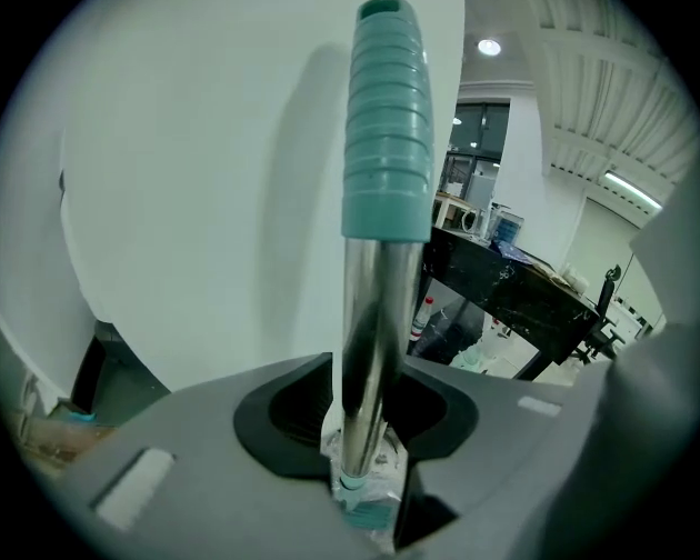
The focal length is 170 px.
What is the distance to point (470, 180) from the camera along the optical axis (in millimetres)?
3964

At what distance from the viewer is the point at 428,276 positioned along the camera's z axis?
0.52 meters

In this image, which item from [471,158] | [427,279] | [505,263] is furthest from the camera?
[471,158]

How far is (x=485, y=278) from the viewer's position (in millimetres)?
358

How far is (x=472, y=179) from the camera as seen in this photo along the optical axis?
12.808ft

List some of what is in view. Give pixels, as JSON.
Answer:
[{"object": "mop", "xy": [383, 140]}]

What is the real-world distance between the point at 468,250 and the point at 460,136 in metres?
6.46

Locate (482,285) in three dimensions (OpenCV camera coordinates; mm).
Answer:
(342, 16, 365)

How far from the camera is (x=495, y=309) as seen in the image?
344mm

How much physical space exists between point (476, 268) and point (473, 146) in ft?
20.15

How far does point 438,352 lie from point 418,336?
123mm

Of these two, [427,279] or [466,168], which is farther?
[466,168]

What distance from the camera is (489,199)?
12.000 feet

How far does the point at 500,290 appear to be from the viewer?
328 mm

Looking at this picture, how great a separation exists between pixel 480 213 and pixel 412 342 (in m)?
0.59

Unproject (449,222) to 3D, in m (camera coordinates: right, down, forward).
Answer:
(3.239, -1.849, 4.804)

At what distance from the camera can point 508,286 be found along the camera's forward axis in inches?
12.22

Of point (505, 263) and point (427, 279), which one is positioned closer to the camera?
point (505, 263)
